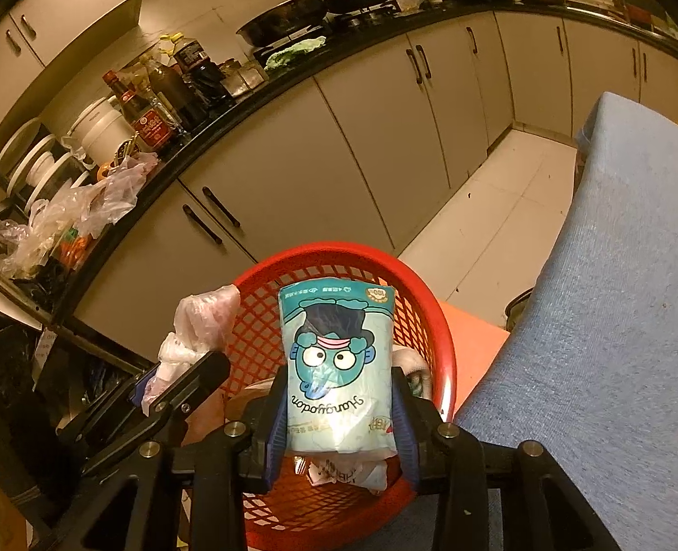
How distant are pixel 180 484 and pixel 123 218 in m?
0.566

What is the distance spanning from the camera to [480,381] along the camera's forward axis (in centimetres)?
12.2

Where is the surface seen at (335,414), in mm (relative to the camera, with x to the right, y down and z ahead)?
(-1, 46, 89)

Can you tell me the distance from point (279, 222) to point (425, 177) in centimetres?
59.4

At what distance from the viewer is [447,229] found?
1093 mm

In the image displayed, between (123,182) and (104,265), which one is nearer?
(123,182)

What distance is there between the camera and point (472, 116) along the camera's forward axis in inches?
39.66

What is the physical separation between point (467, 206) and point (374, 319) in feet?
3.879

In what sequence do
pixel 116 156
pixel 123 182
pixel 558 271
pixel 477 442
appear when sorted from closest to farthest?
pixel 477 442, pixel 558 271, pixel 123 182, pixel 116 156

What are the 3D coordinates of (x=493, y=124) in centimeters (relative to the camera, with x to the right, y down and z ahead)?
(75.0, -75.3, 113.6)

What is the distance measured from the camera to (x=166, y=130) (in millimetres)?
548

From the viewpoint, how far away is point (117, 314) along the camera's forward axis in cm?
51.2

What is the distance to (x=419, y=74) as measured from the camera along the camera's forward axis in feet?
2.432

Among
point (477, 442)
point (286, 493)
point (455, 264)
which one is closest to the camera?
point (477, 442)

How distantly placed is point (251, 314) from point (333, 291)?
5.83 inches

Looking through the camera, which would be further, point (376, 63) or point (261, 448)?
point (376, 63)

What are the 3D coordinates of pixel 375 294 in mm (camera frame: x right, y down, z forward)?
(15, 8, 121)

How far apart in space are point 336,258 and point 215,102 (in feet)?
2.184

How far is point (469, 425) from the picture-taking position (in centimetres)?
10.7

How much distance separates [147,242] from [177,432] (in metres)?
0.540

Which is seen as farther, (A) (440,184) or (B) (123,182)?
(A) (440,184)

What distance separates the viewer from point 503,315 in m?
0.827

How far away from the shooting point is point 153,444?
0.200 feet
